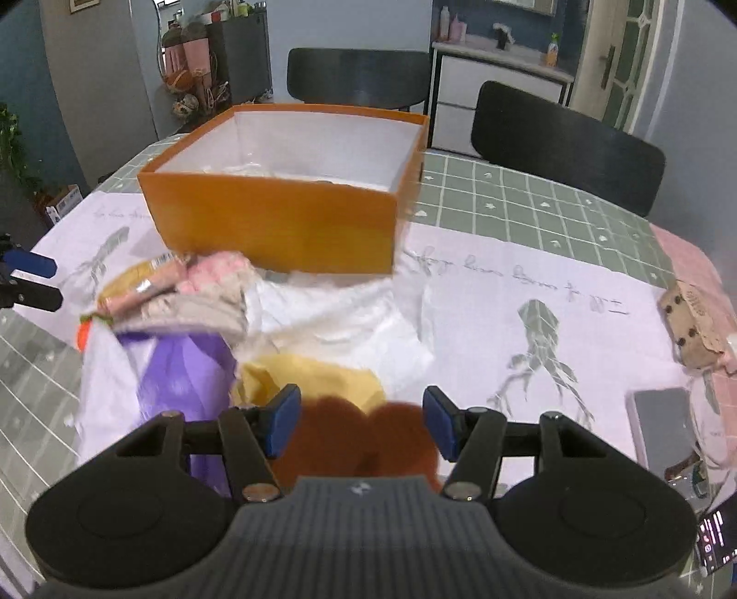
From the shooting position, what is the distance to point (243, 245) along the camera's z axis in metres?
0.35

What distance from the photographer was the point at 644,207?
1.659ft

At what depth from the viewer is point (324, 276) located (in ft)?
1.15

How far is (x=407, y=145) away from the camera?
424 mm

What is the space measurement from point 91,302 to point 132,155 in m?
2.53

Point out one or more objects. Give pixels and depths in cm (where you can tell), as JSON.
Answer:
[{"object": "brown plush", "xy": [359, 443], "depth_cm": 20.7}, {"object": "dotted cardboard cube", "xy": [691, 318]}, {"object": "crumpled white bag", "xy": [350, 318], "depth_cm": 28.0}, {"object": "phone", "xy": [719, 539]}]

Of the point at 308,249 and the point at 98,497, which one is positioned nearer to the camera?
the point at 98,497

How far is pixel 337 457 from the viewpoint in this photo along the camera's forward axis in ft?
0.67

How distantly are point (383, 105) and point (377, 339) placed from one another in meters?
0.84

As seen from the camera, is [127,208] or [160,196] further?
[127,208]

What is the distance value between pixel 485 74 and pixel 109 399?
2.03 meters

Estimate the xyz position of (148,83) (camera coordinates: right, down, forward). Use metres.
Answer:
(-1.719, -1.798, 1.887)

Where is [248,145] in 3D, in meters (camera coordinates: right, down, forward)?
(-0.182, -0.259, 0.480)

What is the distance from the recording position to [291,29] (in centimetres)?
143.3

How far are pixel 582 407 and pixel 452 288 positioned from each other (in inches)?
7.28

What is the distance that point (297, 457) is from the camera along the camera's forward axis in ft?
0.66

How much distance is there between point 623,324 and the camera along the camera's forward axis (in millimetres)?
334

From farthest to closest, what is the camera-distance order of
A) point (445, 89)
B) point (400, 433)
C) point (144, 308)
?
1. point (445, 89)
2. point (144, 308)
3. point (400, 433)
